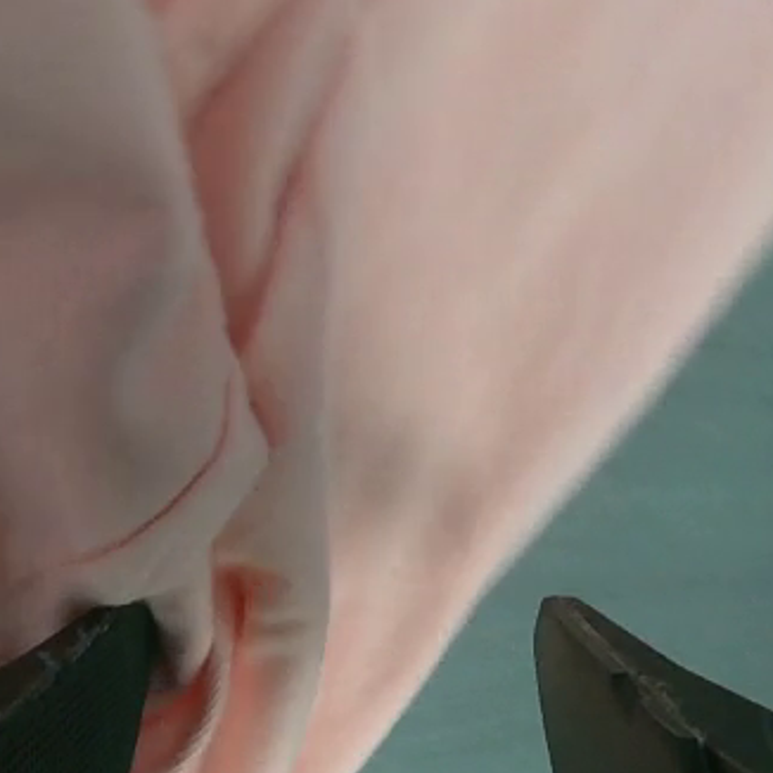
[INFO] the pink cloth at (x=224, y=271) horizontal side vs hand: left
[INFO] fingertip plane to the pink cloth at (x=224, y=271) (centimetres): 2.5
